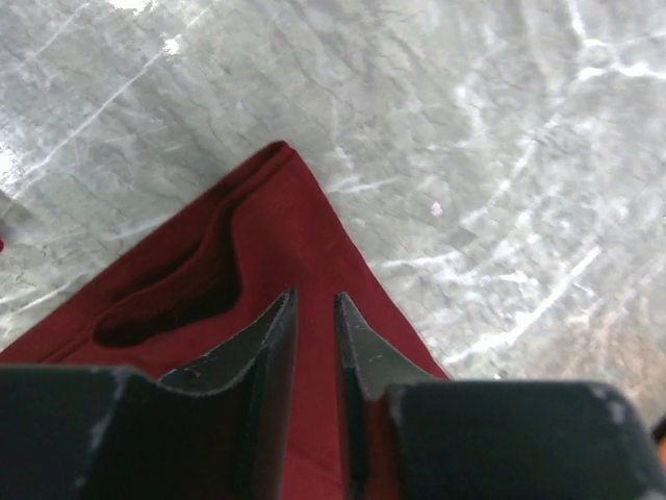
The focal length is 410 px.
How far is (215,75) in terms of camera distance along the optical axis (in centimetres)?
15.0

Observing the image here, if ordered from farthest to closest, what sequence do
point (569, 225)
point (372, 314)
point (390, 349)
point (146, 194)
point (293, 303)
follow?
point (569, 225)
point (372, 314)
point (146, 194)
point (293, 303)
point (390, 349)

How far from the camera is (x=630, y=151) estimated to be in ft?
0.91

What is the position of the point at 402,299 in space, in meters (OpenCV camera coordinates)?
(0.042, 0.027, 0.240)

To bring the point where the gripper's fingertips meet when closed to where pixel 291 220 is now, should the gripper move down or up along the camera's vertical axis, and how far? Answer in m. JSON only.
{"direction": "up", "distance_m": 0.032}

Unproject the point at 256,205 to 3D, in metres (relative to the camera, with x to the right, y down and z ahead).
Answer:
(-0.032, -0.020, 0.173)

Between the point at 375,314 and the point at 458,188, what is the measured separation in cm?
8.3

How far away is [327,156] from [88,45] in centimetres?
9.6

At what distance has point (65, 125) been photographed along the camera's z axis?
0.14m

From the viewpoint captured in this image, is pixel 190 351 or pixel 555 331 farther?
pixel 555 331

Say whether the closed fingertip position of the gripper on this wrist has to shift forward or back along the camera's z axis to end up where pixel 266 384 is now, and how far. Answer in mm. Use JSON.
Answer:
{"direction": "back", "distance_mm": 71}

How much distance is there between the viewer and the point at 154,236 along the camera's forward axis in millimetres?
163

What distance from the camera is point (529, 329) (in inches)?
12.37

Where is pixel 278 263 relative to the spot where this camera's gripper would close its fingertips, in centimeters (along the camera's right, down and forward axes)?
(-1.8, -1.3, 3.7)

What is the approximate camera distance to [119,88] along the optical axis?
139 millimetres

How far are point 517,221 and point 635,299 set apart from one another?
21.1 cm

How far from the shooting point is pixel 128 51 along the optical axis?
0.14 metres

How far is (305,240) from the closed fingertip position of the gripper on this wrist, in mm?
46

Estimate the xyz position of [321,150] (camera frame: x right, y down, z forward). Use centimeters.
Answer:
(-0.5, -4.5, 18.0)

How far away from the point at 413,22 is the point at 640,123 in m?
0.20

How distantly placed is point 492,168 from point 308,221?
4.50 inches

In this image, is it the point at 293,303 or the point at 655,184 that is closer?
the point at 293,303

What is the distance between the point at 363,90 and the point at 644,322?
40.0 centimetres

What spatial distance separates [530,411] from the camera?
0.03 metres

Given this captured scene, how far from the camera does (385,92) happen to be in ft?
0.59

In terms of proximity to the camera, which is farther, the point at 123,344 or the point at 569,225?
the point at 569,225

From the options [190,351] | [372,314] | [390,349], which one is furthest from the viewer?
[372,314]
